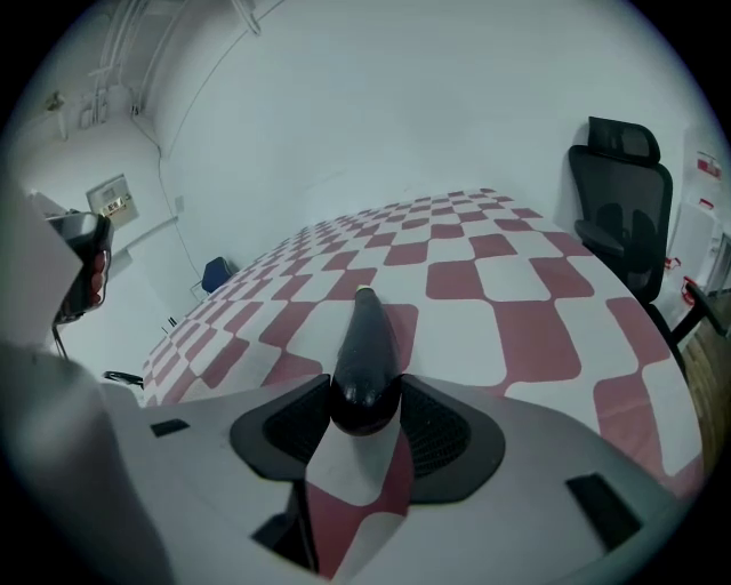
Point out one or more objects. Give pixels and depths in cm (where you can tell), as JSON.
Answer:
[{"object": "chair", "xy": [621, 193]}, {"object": "cloth", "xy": [503, 307], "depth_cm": 15.0}, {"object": "eggplant", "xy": [366, 343], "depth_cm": 11.5}]

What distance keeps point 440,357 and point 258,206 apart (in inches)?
51.11

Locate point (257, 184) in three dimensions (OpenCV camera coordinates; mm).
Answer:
(-679, -670, 873)

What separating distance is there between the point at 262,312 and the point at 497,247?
42.6cm

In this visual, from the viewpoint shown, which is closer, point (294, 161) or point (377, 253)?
point (377, 253)

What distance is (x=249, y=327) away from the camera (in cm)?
25.7

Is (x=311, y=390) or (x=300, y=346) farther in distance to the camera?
(x=300, y=346)

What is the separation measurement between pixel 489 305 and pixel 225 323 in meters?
0.446

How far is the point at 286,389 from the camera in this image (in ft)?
0.256

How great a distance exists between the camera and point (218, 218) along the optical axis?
1175 millimetres

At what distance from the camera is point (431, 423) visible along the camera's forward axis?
7.0cm

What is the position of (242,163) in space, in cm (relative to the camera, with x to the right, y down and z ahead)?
(-78.6, -81.2, 80.7)

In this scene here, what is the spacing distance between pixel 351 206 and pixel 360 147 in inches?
10.84

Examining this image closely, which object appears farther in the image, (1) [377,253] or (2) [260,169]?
(2) [260,169]

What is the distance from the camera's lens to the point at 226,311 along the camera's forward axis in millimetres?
347

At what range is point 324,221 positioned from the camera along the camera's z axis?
901mm

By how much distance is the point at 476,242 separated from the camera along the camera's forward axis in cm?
27.0

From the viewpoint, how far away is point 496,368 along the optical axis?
109mm
